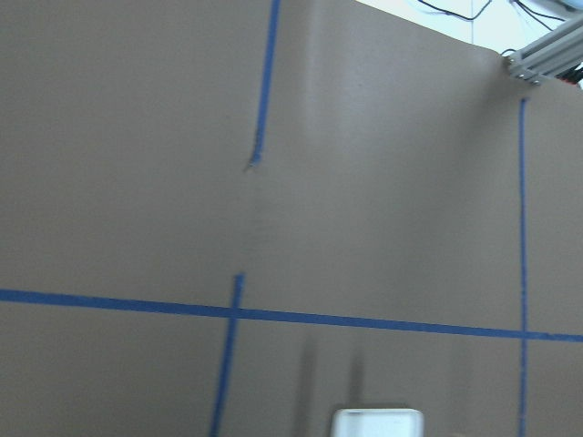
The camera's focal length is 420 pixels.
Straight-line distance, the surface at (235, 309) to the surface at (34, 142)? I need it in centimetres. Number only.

23.8

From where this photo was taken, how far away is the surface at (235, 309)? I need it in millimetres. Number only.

423

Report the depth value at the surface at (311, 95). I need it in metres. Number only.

0.496

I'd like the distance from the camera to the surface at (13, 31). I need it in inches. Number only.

15.0

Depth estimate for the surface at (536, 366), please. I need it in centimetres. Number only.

57.2

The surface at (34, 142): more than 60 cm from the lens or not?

No.

